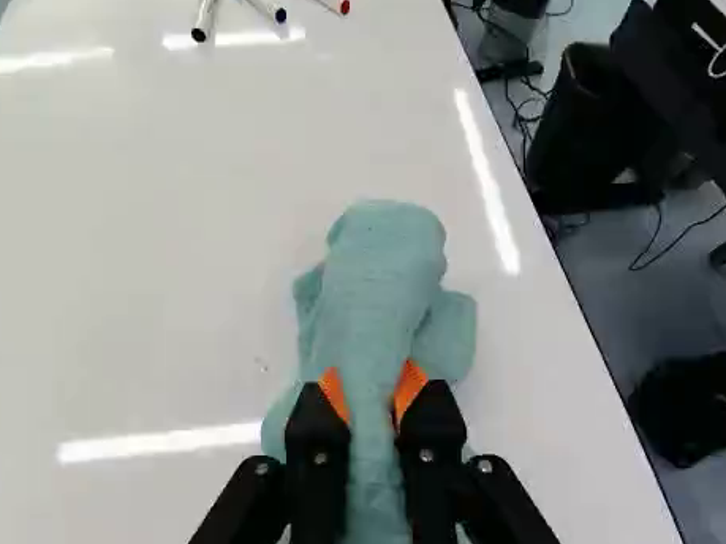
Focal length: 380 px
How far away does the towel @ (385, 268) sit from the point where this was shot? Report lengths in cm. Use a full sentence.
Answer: The towel @ (385, 268) is at a depth of 18.9 centimeters.
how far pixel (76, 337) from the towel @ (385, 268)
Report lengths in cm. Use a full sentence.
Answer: The towel @ (385, 268) lies at a distance from pixel (76, 337) of about 25.6 centimeters.
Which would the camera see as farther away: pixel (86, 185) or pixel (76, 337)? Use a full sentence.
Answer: Comparing how far pixel (86, 185) and pixel (76, 337) are from the camera, the farther is pixel (86, 185).
